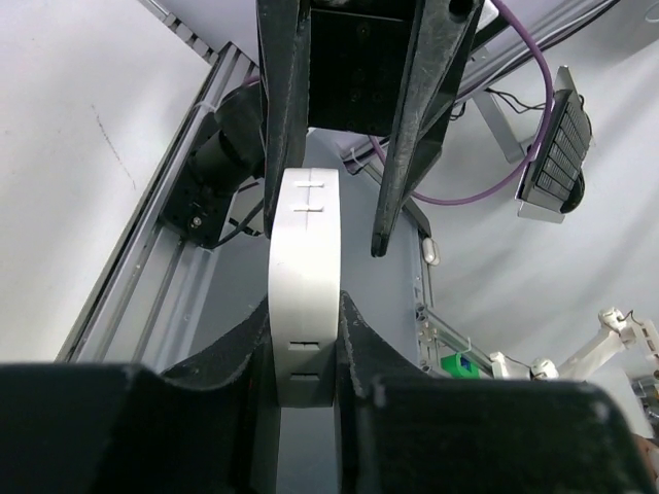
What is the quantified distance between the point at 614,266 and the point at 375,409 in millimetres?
1379

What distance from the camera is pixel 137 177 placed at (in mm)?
424

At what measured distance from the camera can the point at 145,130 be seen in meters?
0.459

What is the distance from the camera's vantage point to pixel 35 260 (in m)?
0.323

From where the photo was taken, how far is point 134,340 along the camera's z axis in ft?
1.167

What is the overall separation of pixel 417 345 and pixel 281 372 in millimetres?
689

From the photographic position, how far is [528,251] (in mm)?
1156

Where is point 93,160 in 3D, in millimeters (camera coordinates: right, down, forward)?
(-232, -89, 395)

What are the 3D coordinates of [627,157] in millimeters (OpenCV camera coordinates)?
(669, -205, 889)

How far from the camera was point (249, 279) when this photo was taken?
0.485 metres

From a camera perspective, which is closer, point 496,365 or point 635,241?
point 496,365

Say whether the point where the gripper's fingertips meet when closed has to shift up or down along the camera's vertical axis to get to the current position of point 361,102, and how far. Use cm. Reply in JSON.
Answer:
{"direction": "up", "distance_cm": 8.3}

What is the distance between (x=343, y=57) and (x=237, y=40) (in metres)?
0.577

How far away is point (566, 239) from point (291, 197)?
1200 millimetres

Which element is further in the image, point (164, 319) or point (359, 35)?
point (164, 319)

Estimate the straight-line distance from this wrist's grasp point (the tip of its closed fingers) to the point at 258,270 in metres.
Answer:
0.362

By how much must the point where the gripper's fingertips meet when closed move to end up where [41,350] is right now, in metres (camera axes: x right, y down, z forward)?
(-0.211, 0.059, 0.153)

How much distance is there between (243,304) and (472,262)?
2.995 feet

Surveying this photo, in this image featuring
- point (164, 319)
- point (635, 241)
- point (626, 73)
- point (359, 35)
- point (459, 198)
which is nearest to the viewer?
point (359, 35)

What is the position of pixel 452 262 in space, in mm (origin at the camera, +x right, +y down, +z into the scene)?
(373, 40, 1207)

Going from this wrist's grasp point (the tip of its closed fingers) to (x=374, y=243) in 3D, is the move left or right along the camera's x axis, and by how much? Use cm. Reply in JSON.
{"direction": "right", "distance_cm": 2.1}

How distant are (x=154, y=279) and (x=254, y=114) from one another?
0.189m

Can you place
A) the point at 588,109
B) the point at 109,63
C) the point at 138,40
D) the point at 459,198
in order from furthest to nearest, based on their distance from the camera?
1. the point at 459,198
2. the point at 588,109
3. the point at 138,40
4. the point at 109,63

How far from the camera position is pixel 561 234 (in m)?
1.094

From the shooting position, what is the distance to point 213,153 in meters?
0.445

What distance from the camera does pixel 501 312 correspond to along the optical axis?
136.2cm
